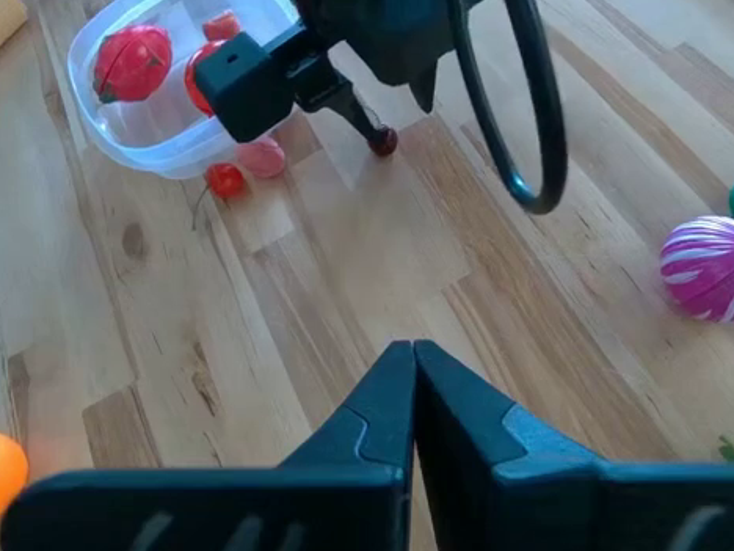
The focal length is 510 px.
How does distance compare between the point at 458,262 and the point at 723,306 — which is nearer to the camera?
the point at 723,306

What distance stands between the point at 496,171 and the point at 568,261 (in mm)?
78

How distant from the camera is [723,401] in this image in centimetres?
26.4

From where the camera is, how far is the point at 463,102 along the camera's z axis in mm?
369

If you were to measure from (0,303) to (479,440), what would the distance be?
0.42 metres

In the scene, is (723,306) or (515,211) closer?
(723,306)

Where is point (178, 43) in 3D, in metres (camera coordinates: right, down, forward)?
(-0.165, -0.203, 0.442)

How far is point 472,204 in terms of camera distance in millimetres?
336

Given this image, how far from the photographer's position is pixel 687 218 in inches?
12.04

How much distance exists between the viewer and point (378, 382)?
0.273 feet

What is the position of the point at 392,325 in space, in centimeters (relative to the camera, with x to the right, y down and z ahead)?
(1.6, 3.1, 31.2)

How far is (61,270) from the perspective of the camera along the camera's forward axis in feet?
1.23

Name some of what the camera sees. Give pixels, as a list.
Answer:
- black cable (548,124)

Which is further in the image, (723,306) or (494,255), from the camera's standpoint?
(494,255)

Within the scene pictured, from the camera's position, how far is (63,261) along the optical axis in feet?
1.24

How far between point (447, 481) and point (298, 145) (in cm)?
33.6

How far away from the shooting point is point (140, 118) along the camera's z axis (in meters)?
0.42

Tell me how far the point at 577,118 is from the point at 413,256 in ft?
0.49
